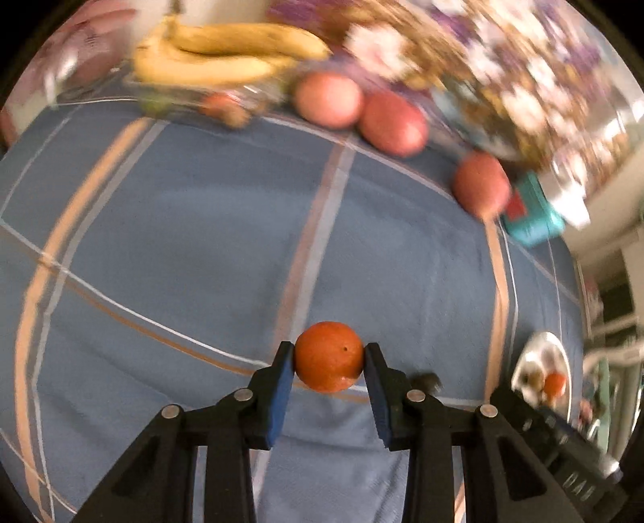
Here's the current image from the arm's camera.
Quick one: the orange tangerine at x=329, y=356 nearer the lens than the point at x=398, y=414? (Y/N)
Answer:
N
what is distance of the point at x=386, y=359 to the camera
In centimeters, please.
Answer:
~16.7 centimeters
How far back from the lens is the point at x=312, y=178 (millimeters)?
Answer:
~195 millimeters
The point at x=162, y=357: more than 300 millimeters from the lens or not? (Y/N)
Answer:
N
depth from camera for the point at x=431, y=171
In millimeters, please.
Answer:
~254 millimeters
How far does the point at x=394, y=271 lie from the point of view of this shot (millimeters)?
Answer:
~191 millimeters
